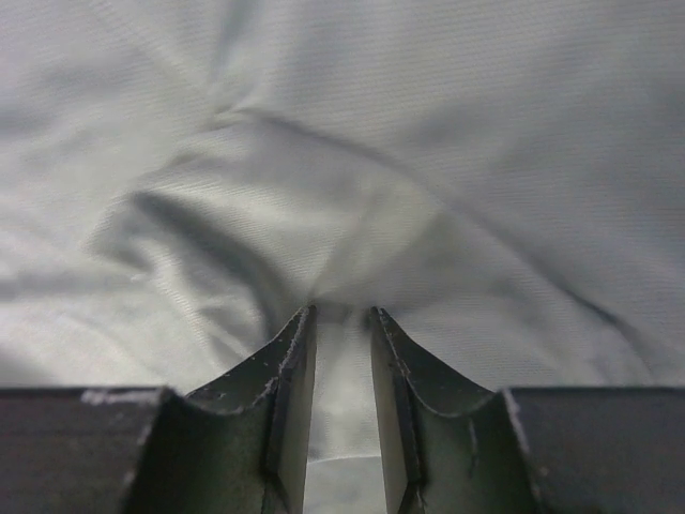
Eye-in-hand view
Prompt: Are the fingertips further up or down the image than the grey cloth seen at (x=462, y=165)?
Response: down

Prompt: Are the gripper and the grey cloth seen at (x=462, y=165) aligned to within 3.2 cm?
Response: no

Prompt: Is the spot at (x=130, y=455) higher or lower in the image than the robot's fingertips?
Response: lower

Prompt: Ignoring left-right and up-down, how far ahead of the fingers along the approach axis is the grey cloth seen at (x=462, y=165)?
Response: 20 mm

